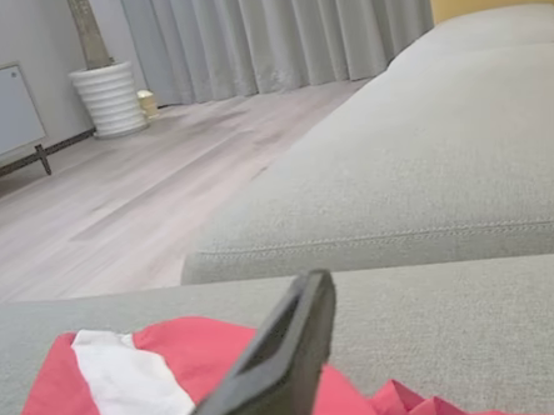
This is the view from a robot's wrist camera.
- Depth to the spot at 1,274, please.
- ~1959 millimetres
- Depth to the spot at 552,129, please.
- ~736 millimetres
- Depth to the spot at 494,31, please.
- ~1870 millimetres
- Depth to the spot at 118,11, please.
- ~4235 millimetres
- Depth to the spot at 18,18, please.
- ~3554 millimetres
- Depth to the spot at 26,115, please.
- ~3041 millimetres
